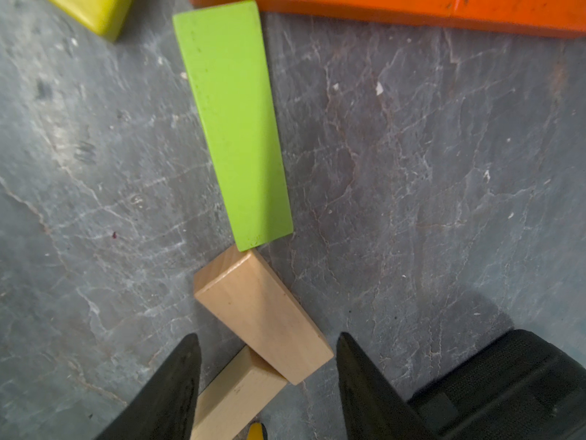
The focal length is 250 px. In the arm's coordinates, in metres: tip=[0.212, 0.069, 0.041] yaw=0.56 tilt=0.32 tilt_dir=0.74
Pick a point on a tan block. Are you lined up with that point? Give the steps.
Tan block: pixel (261, 316)
Where the gripper would land: (256, 311)
Error right in the picture: about 0.002 m
Error up in the picture: about -0.004 m
Picture right, in the arm's axes = (cos(yaw), sin(yaw)) = (cos(0.56), sin(0.56)) = (0.847, 0.531)
Picture up, in the arm's axes = (-sin(yaw), cos(yaw)) = (-0.531, 0.847)
Move = error right * picture right + error up * picture up = 0.002 * (0.847, 0.531) + (-0.004) * (-0.531, 0.847) = (0.004, -0.002) m
Goal = tip + move = (0.212, 0.069) + (0.004, -0.002) = (0.216, 0.067) m
Length of the move = sqrt(0.004^2 + (-0.002)^2) = 0.004 m
Lined up (within 0.02 m)? 0.004 < 0.02, so yes
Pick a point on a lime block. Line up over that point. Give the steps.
Lime block: pixel (234, 121)
Where the gripper would land: (256, 311)
Error right in the picture: about -0.007 m
Error up in the picture: about 0.077 m
Picture right, in the arm's axes = (cos(yaw), sin(yaw)) = (cos(0.56), sin(0.56)) = (0.847, 0.531)
Picture up, in the arm's axes = (-sin(yaw), cos(yaw)) = (-0.531, 0.847)
Move = error right * picture right + error up * picture up = -0.007 * (0.847, 0.531) + 0.077 * (-0.531, 0.847) = (-0.047, 0.062) m
Goal = tip + move = (0.212, 0.069) + (-0.047, 0.062) = (0.165, 0.131) m
Length of the move = sqrt((-0.047)^2 + 0.062^2) = 0.078 m
Already lined up (within 0.02 m)? 0.078 >= 0.02, so no
